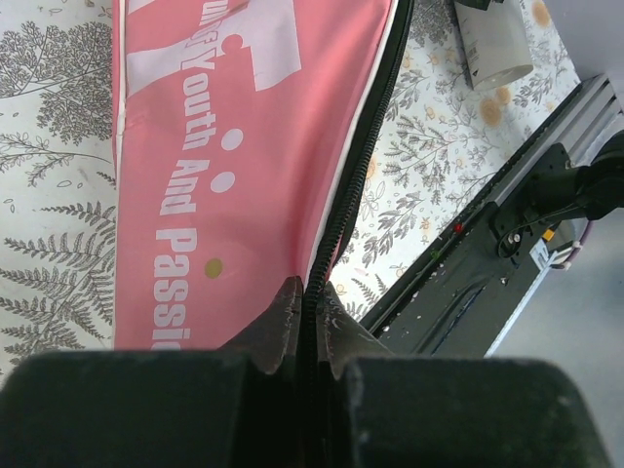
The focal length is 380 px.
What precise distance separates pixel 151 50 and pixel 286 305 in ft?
0.645

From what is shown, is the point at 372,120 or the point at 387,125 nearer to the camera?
the point at 372,120

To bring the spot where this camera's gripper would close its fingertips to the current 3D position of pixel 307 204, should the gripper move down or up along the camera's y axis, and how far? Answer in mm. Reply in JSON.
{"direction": "up", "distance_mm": 33}

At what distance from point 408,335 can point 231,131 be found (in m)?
0.284

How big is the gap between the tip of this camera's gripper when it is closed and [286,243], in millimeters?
24

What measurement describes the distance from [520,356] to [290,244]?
1.399 ft

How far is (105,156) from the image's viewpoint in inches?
10.86

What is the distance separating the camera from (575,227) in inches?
21.22

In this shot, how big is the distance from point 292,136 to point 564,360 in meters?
0.528

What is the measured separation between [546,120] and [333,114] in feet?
1.680

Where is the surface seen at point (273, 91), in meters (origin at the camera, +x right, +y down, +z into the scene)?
(-0.019, -0.071, 0.182)

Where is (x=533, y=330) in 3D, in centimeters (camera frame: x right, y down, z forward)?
(28.2, 11.8, 48.2)

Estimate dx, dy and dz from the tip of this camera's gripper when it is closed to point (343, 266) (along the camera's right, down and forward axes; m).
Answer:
(0.031, 0.008, 0.211)

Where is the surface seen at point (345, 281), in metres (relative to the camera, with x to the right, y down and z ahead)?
(0.030, 0.041, 0.360)

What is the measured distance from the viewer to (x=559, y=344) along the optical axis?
19.86 inches

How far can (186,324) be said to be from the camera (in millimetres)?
179

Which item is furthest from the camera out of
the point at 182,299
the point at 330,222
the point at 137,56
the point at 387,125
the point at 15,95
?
the point at 387,125

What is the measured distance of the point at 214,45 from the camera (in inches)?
8.13

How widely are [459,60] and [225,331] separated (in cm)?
45.1

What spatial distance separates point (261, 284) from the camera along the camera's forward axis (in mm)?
165

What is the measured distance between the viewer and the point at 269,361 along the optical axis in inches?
2.79

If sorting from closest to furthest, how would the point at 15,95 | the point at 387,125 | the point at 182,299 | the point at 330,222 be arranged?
1. the point at 330,222
2. the point at 182,299
3. the point at 15,95
4. the point at 387,125

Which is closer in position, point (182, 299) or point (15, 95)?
point (182, 299)

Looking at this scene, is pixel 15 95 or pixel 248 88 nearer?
pixel 248 88

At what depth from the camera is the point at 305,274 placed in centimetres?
13.4

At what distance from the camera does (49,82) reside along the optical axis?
0.865 ft

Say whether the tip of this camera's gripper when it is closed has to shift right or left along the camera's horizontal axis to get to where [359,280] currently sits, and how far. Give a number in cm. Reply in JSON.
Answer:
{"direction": "right", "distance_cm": 4.6}
